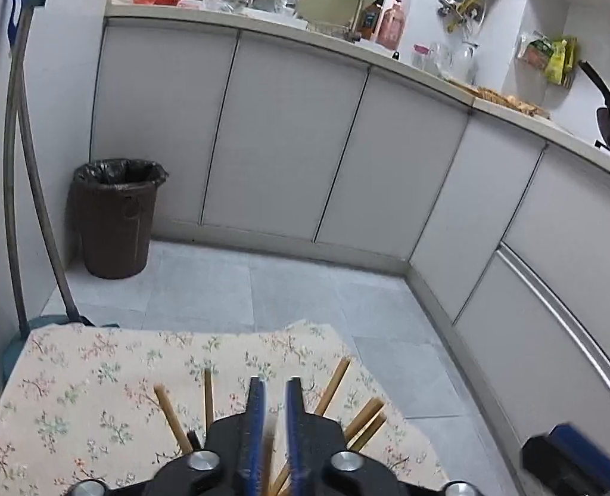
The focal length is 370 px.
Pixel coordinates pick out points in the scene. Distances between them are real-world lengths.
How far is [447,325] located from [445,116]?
0.71 metres

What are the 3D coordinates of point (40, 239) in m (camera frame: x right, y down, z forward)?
(-0.647, -0.044, 0.737)

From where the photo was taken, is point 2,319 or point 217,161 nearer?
point 2,319

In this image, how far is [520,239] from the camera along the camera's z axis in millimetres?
893

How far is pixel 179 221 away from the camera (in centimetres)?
119.5

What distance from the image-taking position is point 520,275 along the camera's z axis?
873 millimetres

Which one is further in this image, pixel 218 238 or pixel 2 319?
pixel 218 238

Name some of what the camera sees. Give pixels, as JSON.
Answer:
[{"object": "blurred chopstick", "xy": [265, 477]}]

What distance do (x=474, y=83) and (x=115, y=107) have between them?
1.52 m

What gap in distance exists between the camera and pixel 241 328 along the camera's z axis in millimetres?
971

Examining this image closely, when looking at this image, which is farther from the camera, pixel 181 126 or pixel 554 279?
pixel 181 126

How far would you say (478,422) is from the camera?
872 millimetres

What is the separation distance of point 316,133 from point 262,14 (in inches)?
28.54

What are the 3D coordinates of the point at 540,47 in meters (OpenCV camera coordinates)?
(1.005, -0.891, 1.156)

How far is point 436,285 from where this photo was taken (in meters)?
1.25

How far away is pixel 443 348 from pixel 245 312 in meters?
0.67

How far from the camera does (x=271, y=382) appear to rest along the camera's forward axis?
47.8 cm

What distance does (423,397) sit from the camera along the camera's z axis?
914 millimetres
